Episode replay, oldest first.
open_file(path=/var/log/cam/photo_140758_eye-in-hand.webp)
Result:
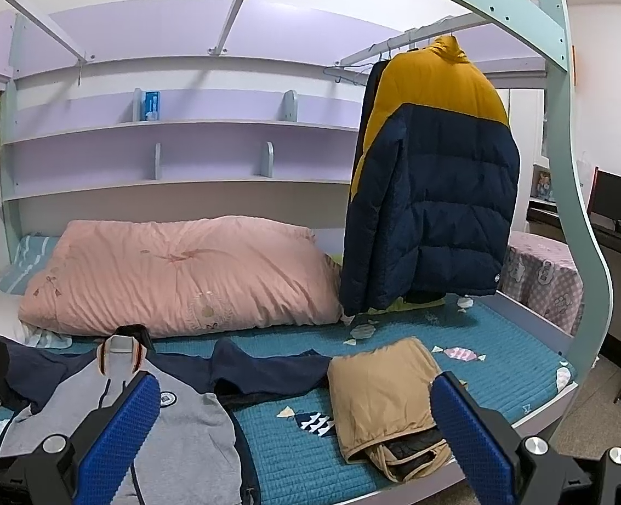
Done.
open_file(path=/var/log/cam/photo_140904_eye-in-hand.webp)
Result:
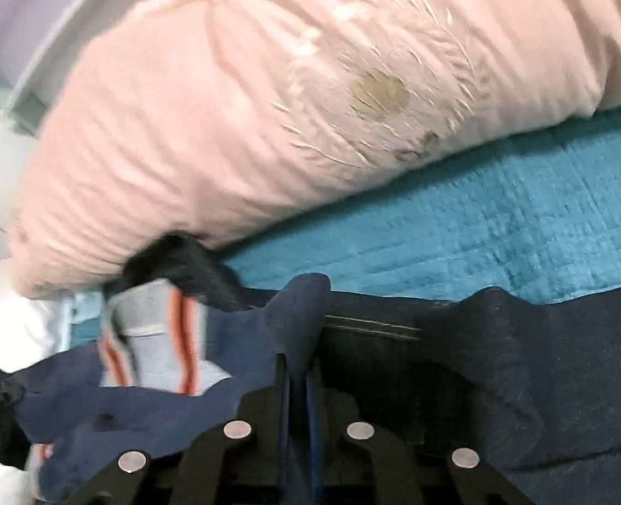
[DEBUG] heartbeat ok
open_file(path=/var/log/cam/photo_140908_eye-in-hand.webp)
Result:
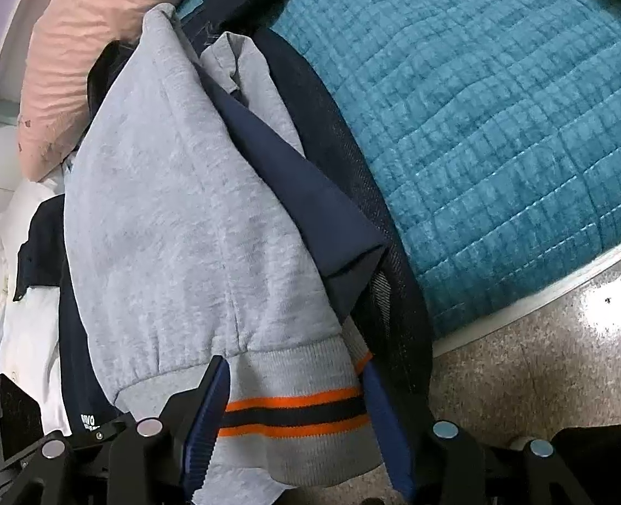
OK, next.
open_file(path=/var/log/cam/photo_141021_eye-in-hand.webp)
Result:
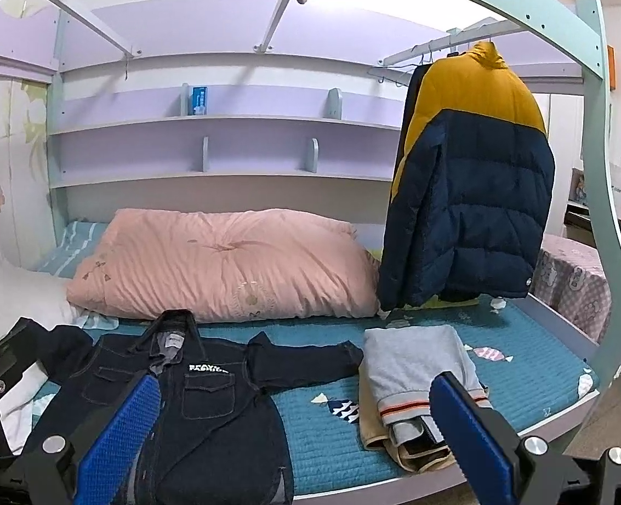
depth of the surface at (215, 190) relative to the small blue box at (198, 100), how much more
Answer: 0.198 m.
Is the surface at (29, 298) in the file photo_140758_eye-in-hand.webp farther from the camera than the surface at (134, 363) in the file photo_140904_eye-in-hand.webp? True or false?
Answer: True.
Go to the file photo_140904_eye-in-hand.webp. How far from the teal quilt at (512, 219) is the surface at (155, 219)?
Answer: 0.274 m.
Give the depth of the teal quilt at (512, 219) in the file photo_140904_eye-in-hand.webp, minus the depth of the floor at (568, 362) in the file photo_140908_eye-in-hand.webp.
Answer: -0.180 m.
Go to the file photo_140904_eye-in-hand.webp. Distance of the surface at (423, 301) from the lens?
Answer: 0.204 m.
